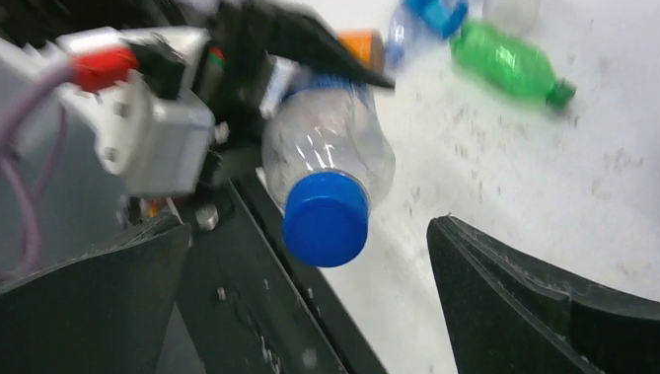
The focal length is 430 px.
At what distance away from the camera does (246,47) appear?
0.20 metres

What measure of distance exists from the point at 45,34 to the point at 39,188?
0.50m

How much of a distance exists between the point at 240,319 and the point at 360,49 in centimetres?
37.1

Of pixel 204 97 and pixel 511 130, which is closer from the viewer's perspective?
pixel 204 97

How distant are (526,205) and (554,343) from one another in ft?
1.48

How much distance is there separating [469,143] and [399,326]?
23.5cm

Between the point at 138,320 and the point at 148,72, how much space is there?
3.48 inches

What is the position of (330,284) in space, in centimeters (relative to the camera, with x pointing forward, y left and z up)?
(50.0, -0.1, -11.2)

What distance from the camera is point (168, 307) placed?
0.435 feet

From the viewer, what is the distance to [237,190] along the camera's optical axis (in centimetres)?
58.3

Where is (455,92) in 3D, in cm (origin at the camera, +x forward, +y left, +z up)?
(57.1, -16.6, 12.6)

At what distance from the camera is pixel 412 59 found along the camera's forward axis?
609mm

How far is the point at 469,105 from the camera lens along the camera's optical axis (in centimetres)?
55.8

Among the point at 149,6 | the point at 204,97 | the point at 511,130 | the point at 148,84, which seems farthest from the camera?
the point at 511,130

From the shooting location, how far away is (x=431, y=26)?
0.60 m

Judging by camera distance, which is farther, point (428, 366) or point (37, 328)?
point (428, 366)

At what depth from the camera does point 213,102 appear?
0.683 feet

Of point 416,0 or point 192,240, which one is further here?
point 416,0

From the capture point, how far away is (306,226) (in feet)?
0.47

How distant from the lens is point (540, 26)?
58.4 cm

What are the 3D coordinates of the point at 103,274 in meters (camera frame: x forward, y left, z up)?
(0.091, 0.049, -0.019)

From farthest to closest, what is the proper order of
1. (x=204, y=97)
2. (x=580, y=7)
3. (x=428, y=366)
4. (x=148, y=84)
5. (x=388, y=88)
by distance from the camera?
(x=580, y=7) > (x=428, y=366) > (x=388, y=88) > (x=204, y=97) > (x=148, y=84)

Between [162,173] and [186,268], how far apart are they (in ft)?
1.35
